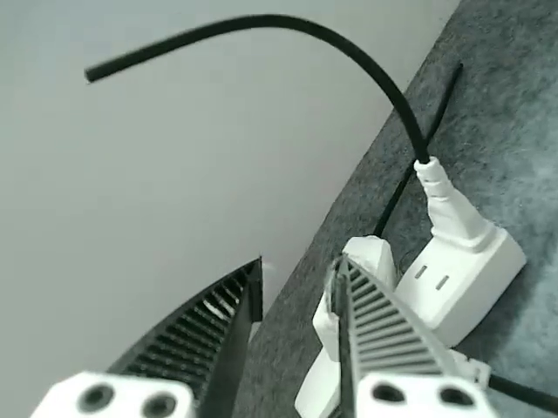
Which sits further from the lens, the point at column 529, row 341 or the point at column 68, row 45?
point at column 68, row 45
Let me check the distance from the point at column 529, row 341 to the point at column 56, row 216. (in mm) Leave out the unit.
228
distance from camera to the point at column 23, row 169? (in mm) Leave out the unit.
201
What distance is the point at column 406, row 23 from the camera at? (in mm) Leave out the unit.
257
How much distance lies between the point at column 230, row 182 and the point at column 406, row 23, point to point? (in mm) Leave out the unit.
154
